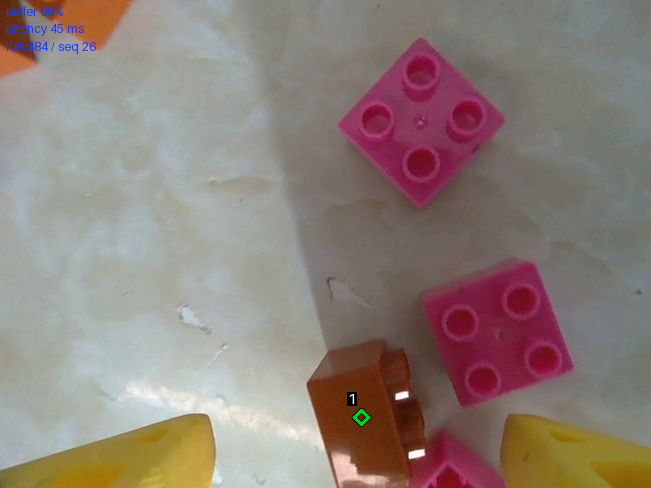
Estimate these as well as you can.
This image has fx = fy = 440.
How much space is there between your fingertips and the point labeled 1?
~1.6 cm

